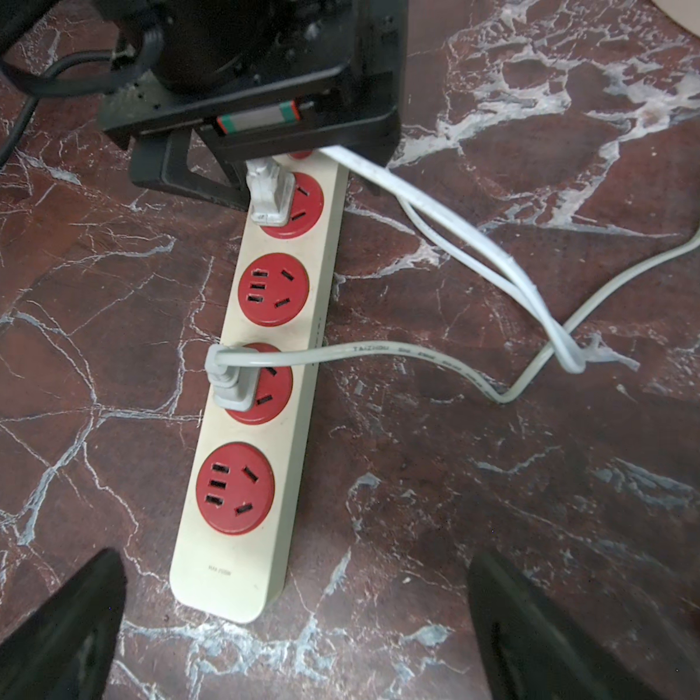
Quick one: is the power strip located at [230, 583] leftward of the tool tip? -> yes
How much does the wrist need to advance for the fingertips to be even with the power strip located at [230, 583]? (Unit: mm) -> Roughly 45 mm ahead of the tips.
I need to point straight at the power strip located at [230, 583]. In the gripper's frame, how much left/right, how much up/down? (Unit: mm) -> It's 29 mm to the left and 71 mm down in the gripper's frame.
